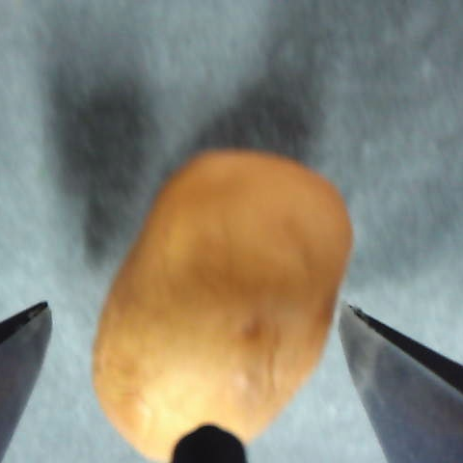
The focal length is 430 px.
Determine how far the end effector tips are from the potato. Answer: The gap is 0.038 m.
